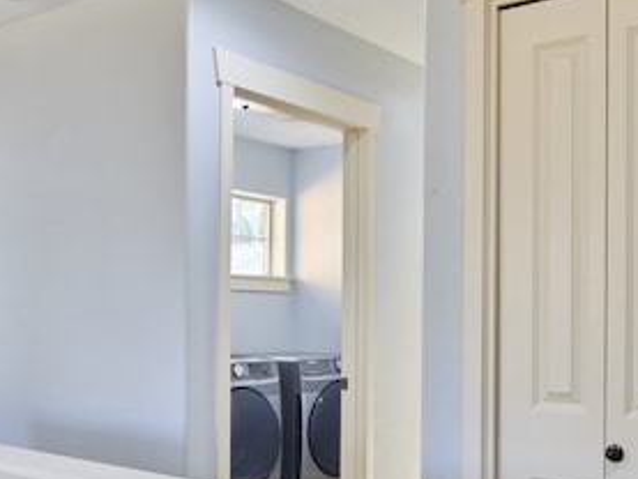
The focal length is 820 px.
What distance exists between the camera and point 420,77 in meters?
3.80

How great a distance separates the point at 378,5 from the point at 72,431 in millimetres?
1898

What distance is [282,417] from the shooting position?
4187mm

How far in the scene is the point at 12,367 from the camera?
3.30m

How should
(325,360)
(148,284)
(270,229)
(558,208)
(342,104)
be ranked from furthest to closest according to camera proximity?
(270,229)
(325,360)
(342,104)
(148,284)
(558,208)

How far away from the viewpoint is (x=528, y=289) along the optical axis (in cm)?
192

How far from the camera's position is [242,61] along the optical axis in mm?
2941

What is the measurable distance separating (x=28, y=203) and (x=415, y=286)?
162 cm

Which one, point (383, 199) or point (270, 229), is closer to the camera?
point (383, 199)

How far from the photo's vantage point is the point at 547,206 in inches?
75.7

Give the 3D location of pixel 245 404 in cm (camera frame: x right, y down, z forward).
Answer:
(-35, 81, 400)

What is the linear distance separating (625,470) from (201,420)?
142cm

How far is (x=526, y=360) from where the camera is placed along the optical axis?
1.91 m

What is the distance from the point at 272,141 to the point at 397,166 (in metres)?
2.29

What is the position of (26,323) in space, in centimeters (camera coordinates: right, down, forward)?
(-111, 33, 327)

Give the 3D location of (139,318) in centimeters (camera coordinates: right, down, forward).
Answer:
(-60, 27, 283)

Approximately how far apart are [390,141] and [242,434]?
1.54m

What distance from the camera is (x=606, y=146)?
1837 mm

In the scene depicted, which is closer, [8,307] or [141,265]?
[141,265]

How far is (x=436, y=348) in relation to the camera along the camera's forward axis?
206 centimetres

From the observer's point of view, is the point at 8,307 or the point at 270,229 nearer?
the point at 8,307

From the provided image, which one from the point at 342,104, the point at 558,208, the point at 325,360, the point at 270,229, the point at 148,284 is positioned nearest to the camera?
the point at 558,208

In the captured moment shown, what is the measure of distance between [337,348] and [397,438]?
7.33ft
